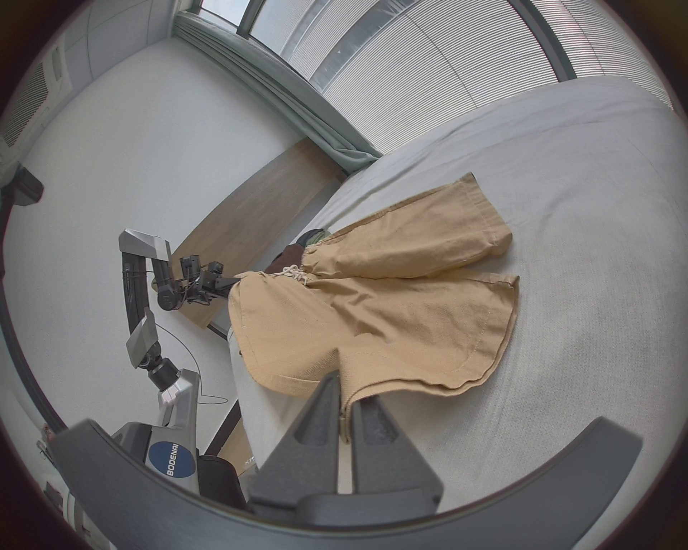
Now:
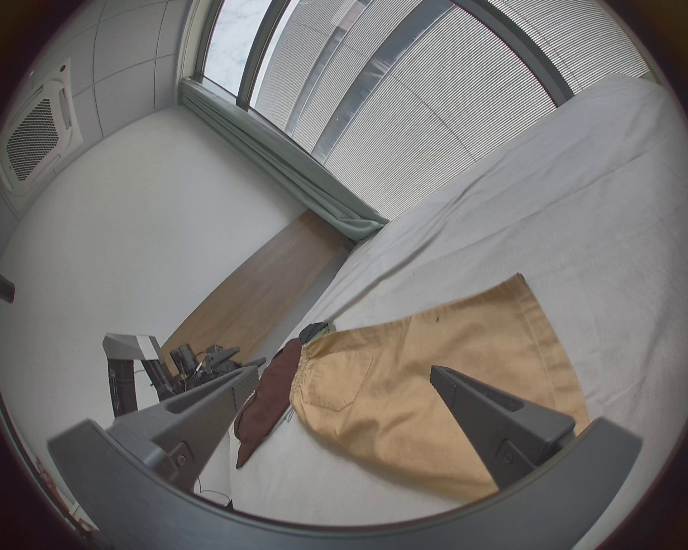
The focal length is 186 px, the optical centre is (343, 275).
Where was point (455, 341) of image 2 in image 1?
[420, 210]
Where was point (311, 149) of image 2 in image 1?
[309, 78]
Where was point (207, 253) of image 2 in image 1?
[205, 176]
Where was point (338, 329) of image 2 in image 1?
[331, 233]
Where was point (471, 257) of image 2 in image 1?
[443, 170]
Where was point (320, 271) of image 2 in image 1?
[314, 196]
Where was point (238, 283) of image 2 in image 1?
[236, 203]
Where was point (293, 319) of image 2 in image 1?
[288, 237]
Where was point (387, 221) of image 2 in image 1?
[381, 155]
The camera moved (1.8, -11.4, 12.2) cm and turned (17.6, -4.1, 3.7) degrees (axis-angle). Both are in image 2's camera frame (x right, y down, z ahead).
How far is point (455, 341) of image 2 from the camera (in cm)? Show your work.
In image 1: (420, 210)
Lens distortion: too large to triangulate
Depth: about 21.0 cm
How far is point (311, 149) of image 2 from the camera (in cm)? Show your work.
In image 1: (309, 78)
Lens distortion: too large to triangulate
Depth: about 113.8 cm
